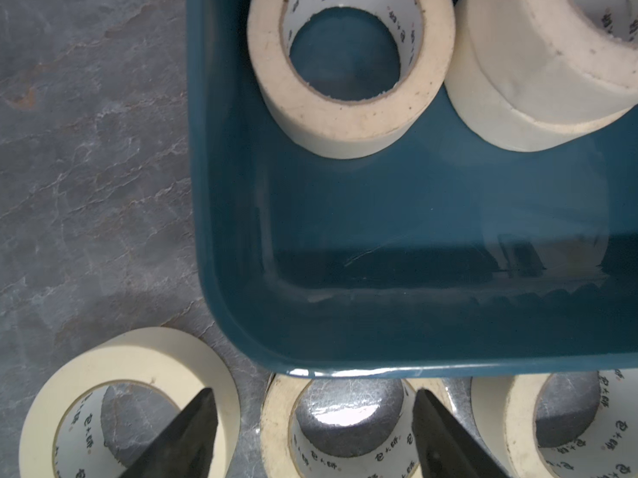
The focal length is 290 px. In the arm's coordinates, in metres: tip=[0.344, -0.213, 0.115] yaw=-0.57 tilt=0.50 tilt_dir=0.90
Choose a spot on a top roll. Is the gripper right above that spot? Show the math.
Top roll: at (337, 129)
Where the gripper would land: (307, 364)
Error right in the image ≈ 0.018 m
Error up in the image ≈ 0.109 m
Image right, in the arm's axes = (cos(yaw), sin(yaw)) = (cos(-0.57), sin(-0.57)) = (0.842, -0.540)
Image up, in the arm's axes = (-sin(yaw), cos(yaw)) = (0.540, 0.842)
Move = error right × image right + error up × image up = 0.018 × (0.842, -0.540) + 0.109 × (0.540, 0.842) = (0.074, 0.082) m
New position = tip + move = (0.344, -0.213) + (0.074, 0.082) = (0.418, -0.131) m
Distance to move = √(0.074² + 0.082²) = 0.110 m
Lined up (within 0.02 m)? 0.110 ≥ 0.02, so no
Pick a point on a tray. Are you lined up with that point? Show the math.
Tray: at (444, 256)
Where the gripper would land: (307, 364)
Error right in the image ≈ 0.097 m
Error up in the image ≈ 0.043 m
Image right, in the arm's axes = (cos(yaw), sin(yaw)) = (cos(-0.57), sin(-0.57)) = (0.842, -0.540)
Image up, in the arm's axes = (-sin(yaw), cos(yaw)) = (0.540, 0.842)
Move = error right × image right + error up × image up = 0.097 × (0.842, -0.540) + 0.043 × (0.540, 0.842) = (0.105, -0.016) m
New position = tip + move = (0.344, -0.213) + (0.105, -0.016) = (0.449, -0.229) m
Distance to move = √(0.105² + (-0.016)²) = 0.106 m
Lined up (within 0.02 m)? 0.106 ≥ 0.02, so no
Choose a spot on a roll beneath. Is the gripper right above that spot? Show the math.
Roll beneath: at (619, 464)
Where the gripper would land: (307, 364)
Error right in the image ≈ 0.197 m
Error up in the image ≈ -0.080 m
Image right, in the arm's axes = (cos(yaw), sin(yaw)) = (cos(-0.57), sin(-0.57)) = (0.842, -0.540)
Image up, in the arm's axes = (-sin(yaw), cos(yaw)) = (0.540, 0.842)
Move = error right × image right + error up × image up = 0.197 × (0.842, -0.540) + (-0.080) × (0.540, 0.842) = (0.123, -0.174) m
New position = tip + move = (0.344, -0.213) + (0.123, -0.174) = (0.467, -0.387) m
Distance to move = √(0.123² + (-0.174)²) = 0.213 m
Lined up (within 0.02 m)? 0.213 ≥ 0.02, so no
